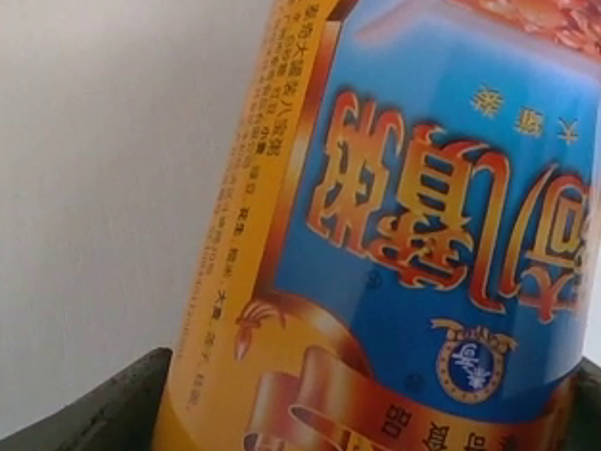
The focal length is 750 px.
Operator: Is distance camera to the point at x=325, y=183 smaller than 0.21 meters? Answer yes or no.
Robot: Yes.
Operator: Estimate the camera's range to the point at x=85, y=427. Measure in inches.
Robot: 4.1 inches.
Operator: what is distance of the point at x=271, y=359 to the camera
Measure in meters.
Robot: 0.094 meters.
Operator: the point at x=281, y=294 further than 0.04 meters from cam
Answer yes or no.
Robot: Yes.
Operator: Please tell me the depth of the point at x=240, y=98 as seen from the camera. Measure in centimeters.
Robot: 16.3 centimeters.
